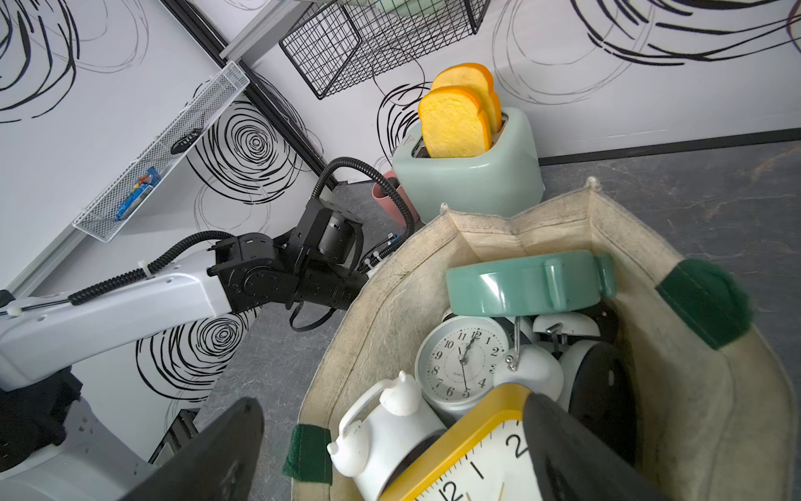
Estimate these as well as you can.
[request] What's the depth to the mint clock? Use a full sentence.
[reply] The camera's distance to the mint clock comes out to 0.201 meters.
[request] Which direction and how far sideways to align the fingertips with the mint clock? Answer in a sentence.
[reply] The lateral offset of the mint clock from the gripper fingertips is 0.097 meters to the right.
